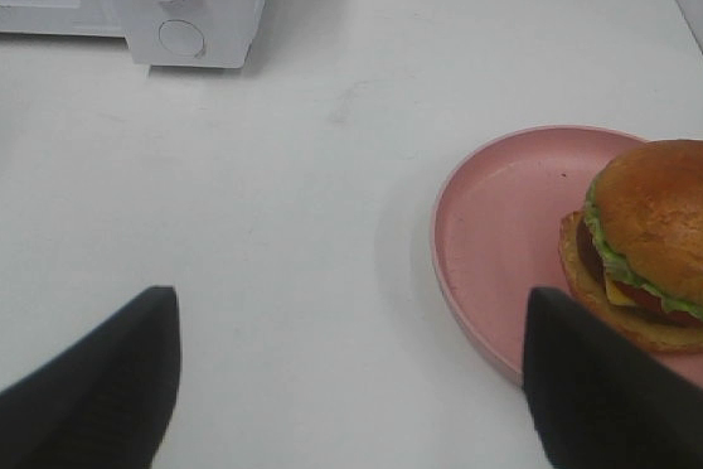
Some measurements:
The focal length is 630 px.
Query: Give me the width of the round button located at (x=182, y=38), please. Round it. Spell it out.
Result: four centimetres
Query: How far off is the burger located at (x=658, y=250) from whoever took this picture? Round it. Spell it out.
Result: thirty-two centimetres
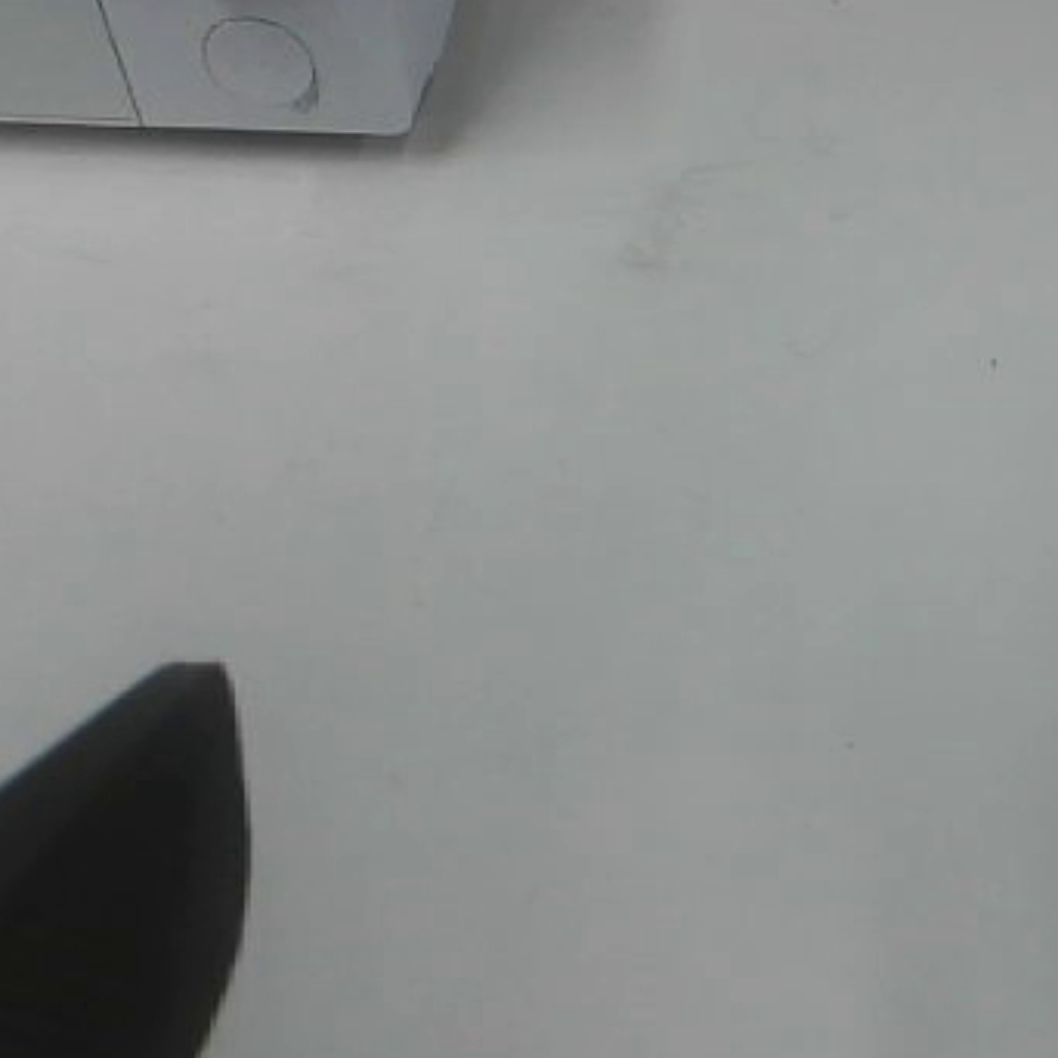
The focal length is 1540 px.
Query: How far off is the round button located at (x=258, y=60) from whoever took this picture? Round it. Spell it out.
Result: fifty centimetres
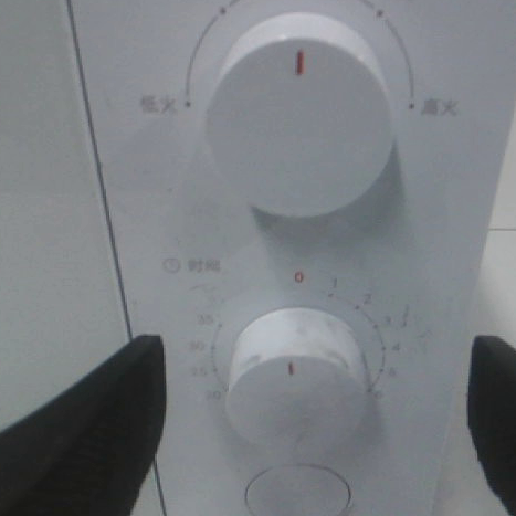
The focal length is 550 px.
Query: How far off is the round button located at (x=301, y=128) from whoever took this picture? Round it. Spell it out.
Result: eleven centimetres
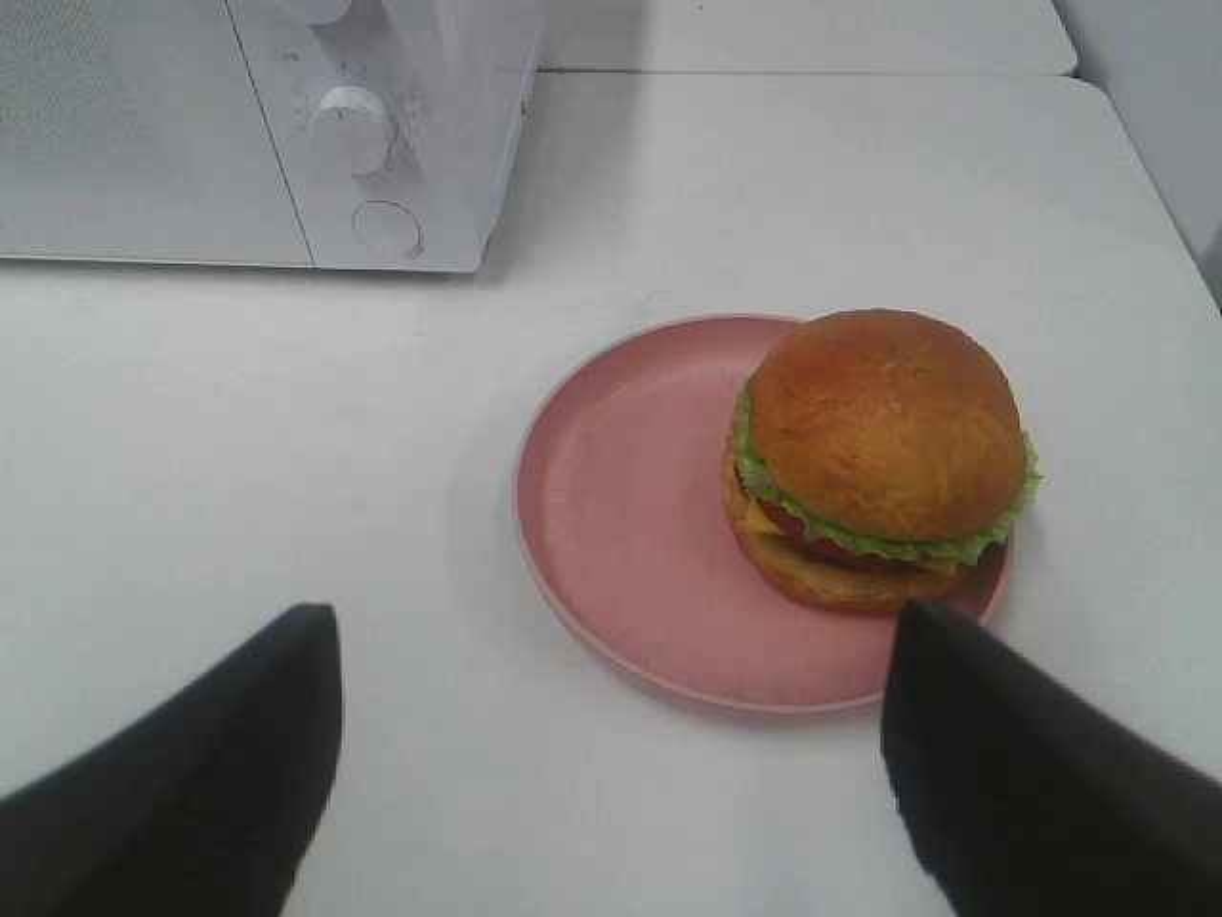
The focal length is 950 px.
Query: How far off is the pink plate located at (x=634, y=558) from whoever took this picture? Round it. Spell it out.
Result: forty-two centimetres
